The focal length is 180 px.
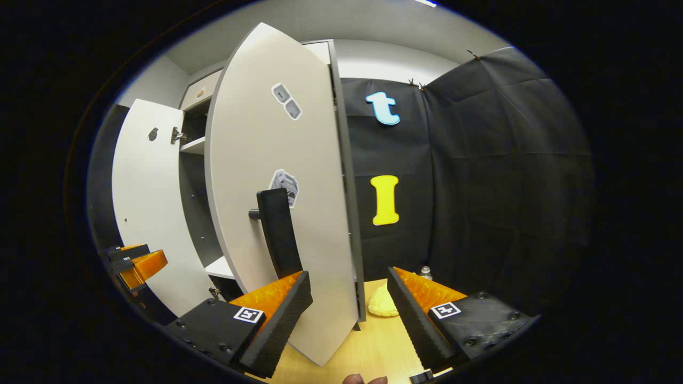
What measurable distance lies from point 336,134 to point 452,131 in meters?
0.857

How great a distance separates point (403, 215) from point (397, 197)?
0.466ft

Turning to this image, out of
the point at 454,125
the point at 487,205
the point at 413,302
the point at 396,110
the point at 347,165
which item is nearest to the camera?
the point at 413,302

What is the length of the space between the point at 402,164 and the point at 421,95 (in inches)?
26.00

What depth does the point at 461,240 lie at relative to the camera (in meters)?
0.795

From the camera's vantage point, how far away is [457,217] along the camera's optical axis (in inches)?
32.99

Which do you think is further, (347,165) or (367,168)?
(367,168)

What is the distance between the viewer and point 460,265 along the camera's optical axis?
0.775 meters

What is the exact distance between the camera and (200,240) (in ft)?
1.335

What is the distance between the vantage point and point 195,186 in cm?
41.7

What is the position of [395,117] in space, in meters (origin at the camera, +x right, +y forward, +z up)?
(0.339, 0.944, 0.568)

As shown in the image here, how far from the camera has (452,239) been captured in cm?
87.1

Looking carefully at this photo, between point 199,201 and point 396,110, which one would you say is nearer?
point 199,201

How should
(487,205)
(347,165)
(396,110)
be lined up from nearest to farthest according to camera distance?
(347,165) → (487,205) → (396,110)

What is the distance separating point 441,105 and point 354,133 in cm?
62.9

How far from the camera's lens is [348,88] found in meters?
0.913

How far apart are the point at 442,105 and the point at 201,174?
4.354 ft

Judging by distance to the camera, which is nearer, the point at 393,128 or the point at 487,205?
the point at 487,205

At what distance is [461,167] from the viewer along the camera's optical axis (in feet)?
2.541

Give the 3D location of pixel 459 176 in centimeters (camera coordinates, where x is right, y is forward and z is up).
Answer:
(66.4, 80.3, 12.5)

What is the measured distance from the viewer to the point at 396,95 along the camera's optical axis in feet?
3.102

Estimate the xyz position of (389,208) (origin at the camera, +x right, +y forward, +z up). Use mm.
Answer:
(284, 1005, -83)

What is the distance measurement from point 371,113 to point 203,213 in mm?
1048
